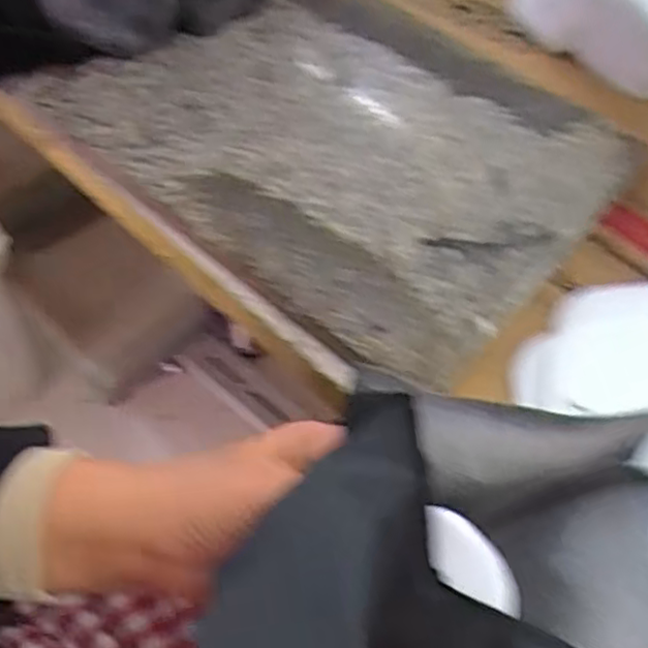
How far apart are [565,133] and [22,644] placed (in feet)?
1.673

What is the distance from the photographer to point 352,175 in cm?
52.4

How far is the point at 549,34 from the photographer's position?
2.117 feet

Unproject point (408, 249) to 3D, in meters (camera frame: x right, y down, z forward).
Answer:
(0.058, -0.051, 0.478)

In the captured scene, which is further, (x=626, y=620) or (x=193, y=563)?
(x=193, y=563)

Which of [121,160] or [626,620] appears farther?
[121,160]

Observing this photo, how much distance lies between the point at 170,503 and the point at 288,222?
0.807 feet

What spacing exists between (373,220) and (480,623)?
306 mm

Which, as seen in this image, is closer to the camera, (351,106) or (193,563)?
(193,563)

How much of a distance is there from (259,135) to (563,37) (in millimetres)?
310

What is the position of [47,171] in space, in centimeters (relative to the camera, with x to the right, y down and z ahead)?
(-50.5, -28.0, 129.8)

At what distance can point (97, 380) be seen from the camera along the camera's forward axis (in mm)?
1237

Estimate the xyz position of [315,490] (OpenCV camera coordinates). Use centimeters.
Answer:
(-0.3, 6.3, 26.7)

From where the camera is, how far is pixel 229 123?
553 millimetres

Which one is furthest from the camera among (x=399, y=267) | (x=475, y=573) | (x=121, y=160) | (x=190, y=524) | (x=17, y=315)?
(x=17, y=315)

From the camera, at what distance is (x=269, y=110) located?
0.561 meters

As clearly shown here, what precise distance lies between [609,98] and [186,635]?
1.723 ft

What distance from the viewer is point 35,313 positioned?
1.171 m

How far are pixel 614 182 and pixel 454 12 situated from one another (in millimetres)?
292

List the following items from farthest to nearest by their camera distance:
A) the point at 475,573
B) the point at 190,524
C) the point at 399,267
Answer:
the point at 399,267 → the point at 190,524 → the point at 475,573

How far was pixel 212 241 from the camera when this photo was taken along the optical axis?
0.488m

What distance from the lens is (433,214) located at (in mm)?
498

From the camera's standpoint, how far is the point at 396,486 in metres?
0.273
